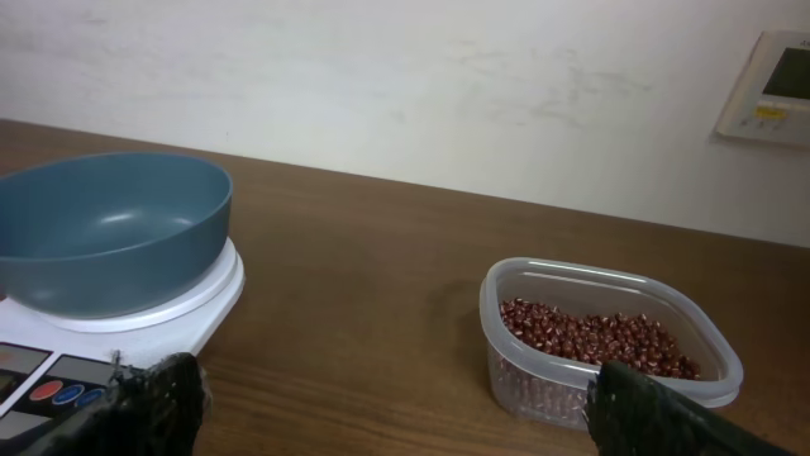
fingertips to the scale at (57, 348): 29 centimeters
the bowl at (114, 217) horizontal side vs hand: left
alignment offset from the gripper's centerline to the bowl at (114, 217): left by 25 centimeters / down by 7 centimeters
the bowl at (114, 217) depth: 36 centimeters
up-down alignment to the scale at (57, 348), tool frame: down by 11 centimeters
